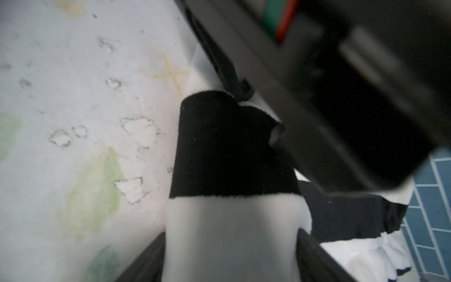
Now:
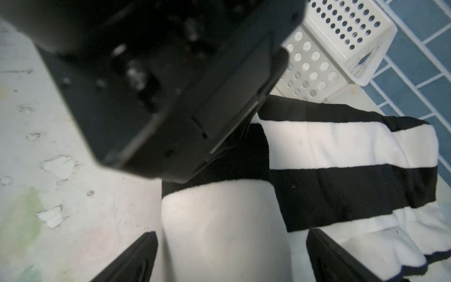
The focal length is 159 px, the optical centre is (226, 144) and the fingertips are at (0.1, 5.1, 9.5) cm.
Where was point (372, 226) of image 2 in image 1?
[374, 244]
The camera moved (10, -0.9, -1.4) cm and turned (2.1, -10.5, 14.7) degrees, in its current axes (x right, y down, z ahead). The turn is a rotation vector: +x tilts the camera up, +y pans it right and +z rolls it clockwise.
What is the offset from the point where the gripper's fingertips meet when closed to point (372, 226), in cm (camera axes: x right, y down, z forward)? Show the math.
Match in image 1: (374, 244)
Lens distortion: small
Without the rotation = (374, 244) rotated by (-2.1, 10.5, -14.7) degrees = (475, 222)
Disparity in x = 475 - 372 = 103 px
Pixels from centre = 475 - 226 = 249 px
Depth = (focal length * move right - pixels from centre * move ahead) / disparity = (159 * 10 - 249 * (-1.4)) / 103 = (1590 - (-348.6)) / 103 = 1938.6 / 103 = 18.8 cm
Right of the camera ≈ 17.3 cm
Down from the camera ≈ 9.0 cm
From the fingertips = (right, down, depth) - fingertips = (17.3, 9.0, 18.8) - (0.1, 5.1, 9.5) = (17.2, 3.9, 9.3) cm
Is that point where the fingertips would close? no
